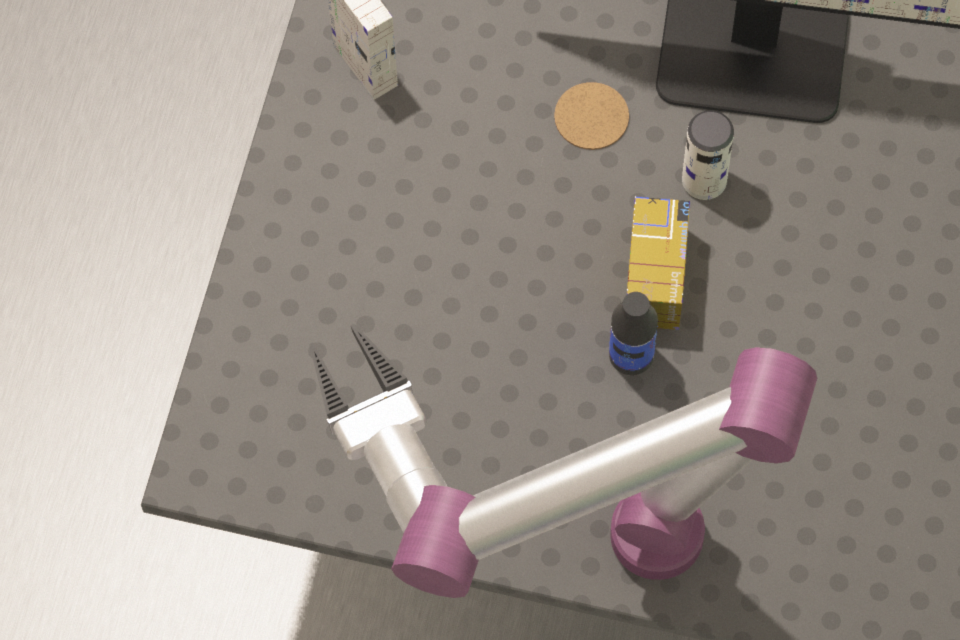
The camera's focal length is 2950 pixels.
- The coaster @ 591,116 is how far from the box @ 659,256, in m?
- 0.24 m
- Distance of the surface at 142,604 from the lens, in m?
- 4.14 m
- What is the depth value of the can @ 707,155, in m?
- 3.38 m
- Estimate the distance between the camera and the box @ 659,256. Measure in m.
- 3.38 m
